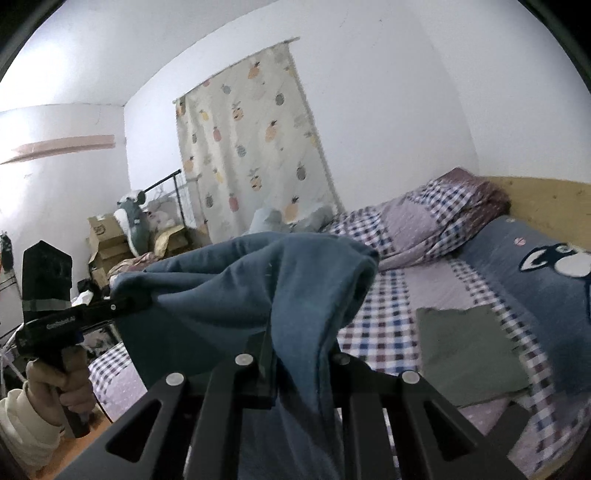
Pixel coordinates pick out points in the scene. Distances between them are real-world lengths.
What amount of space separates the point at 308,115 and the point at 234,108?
0.610 metres

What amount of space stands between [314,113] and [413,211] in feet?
3.089

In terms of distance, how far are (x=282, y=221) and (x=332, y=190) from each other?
57.3 centimetres

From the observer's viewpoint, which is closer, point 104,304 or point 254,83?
point 104,304

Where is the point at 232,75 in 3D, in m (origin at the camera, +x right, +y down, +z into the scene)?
(-0.483, -1.481, 1.374)

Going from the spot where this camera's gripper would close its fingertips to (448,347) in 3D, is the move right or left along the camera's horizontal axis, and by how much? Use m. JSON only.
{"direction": "right", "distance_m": 0.360}

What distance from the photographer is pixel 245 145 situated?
5.074 ft

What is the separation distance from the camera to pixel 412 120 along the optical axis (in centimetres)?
113.3

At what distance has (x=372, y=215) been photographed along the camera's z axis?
110.4 cm

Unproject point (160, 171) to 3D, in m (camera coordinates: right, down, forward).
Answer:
(-1.304, -0.842, 1.877)

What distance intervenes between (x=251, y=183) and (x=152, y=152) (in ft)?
4.184

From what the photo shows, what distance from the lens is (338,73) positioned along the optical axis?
1172 mm

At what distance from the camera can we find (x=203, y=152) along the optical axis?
1.661 metres

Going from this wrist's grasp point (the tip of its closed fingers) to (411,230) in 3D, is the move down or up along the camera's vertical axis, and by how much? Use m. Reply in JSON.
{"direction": "up", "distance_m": 0.154}

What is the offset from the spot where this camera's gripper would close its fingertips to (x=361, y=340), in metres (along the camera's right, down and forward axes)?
(0.204, 0.211, 0.485)

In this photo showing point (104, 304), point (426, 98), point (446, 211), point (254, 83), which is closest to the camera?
point (104, 304)

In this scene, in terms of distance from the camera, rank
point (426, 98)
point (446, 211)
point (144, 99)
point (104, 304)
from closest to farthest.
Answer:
point (104, 304)
point (446, 211)
point (426, 98)
point (144, 99)

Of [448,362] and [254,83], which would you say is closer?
[448,362]

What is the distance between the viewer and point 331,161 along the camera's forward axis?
1.401m

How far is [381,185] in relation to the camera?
1342mm

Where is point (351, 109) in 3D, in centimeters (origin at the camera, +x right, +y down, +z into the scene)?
(39.4, -96.9, 124.3)

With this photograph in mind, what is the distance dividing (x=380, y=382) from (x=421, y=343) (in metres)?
0.533

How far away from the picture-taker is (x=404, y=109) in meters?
1.126

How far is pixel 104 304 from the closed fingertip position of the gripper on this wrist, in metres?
0.164

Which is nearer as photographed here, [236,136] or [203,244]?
[236,136]

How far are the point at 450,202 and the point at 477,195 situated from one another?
0.522ft

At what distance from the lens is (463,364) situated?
1.098 feet
